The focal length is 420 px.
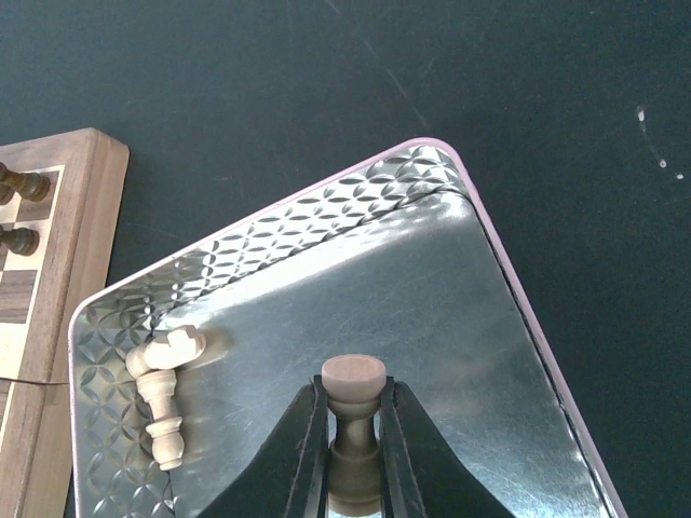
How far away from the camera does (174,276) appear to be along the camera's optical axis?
176 millimetres

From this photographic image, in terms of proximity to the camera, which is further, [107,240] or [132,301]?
[107,240]

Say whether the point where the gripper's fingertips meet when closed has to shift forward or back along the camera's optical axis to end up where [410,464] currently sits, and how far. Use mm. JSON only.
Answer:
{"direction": "back", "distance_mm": 37}

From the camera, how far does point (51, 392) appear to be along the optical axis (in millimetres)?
208

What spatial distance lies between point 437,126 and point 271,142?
0.276ft

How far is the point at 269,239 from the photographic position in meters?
0.169

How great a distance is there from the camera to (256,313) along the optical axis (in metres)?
0.194

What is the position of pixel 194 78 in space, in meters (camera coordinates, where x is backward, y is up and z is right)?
(-0.249, 0.108, -0.087)

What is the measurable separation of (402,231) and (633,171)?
0.086 m

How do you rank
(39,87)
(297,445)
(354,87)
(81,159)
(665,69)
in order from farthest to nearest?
(39,87), (81,159), (354,87), (665,69), (297,445)

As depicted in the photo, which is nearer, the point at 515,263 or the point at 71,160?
the point at 515,263

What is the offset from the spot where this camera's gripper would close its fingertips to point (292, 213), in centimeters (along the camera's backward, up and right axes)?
(-5.9, 5.0, -2.1)

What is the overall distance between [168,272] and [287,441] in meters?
0.124

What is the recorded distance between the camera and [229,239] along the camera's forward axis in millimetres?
160

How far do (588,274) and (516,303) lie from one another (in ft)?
0.087

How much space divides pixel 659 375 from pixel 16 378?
279 mm

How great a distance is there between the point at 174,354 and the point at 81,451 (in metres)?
0.048

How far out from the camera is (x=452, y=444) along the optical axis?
0.151m

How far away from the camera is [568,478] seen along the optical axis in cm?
13.5

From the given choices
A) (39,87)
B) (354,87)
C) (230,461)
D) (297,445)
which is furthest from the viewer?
(39,87)

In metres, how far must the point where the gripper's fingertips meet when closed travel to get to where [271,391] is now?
0.096

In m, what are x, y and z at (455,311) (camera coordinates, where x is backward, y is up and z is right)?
(-0.160, -0.019, 0.043)

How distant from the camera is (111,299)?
0.578 feet

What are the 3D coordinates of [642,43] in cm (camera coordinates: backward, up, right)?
(-15.8, 8.2, 11.4)

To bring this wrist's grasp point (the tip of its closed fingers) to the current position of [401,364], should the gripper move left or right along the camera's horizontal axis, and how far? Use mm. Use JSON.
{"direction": "right", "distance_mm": 20}

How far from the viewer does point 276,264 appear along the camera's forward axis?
7.54 inches

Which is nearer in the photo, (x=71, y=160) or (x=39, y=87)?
(x=71, y=160)
